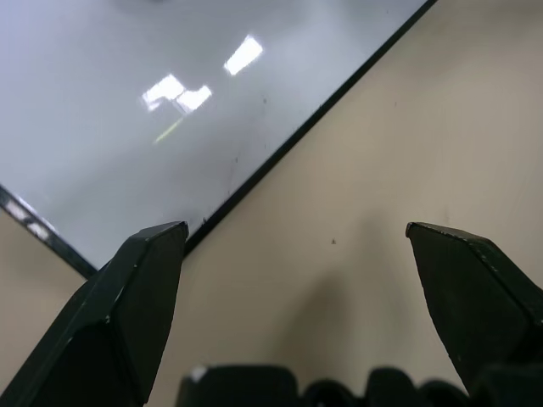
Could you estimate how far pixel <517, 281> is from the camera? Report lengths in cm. Approx. 6.5 cm
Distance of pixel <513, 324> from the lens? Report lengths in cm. Approx. 6.2 cm
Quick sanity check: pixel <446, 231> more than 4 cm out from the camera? Yes
